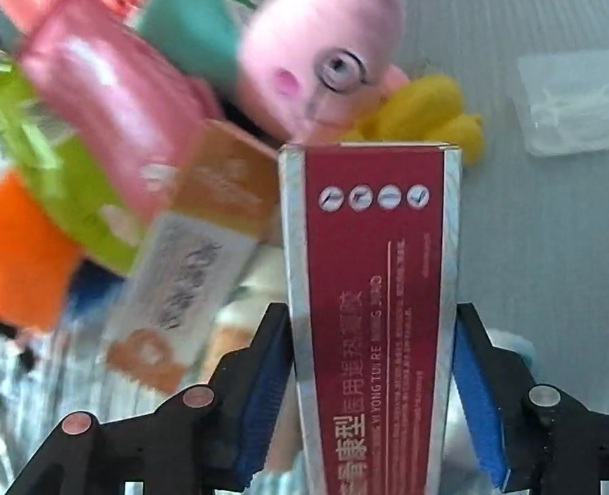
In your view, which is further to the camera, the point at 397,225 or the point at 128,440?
the point at 397,225

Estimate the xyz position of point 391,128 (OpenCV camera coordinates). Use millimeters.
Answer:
(45, -62, 213)

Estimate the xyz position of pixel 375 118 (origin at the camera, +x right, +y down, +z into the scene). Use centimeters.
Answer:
(3.6, -6.7, 21.4)

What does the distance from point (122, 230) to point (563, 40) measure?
297 millimetres

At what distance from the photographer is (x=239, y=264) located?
0.19 metres

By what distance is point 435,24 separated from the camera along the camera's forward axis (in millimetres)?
264

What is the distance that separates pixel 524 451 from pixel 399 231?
0.06 metres

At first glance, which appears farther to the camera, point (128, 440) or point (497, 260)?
point (497, 260)

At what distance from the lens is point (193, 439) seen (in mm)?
70

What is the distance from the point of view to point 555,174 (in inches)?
7.65

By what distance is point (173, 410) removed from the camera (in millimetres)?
78

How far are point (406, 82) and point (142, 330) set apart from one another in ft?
0.61

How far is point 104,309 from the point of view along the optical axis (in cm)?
26.5

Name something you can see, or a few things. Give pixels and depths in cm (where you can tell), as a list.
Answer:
- clear plastic box (588, 101)
- yellow toy (429, 111): 21.3 cm
- teal box (194, 14): 21.5 cm
- pink pouch (117, 104)
- pink pig plush (332, 49)
- green bag (48, 160)

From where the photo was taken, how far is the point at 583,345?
16.0 cm

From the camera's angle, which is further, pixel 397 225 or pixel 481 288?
pixel 481 288

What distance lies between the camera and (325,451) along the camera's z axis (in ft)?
0.38

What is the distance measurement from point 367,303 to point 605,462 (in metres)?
0.07
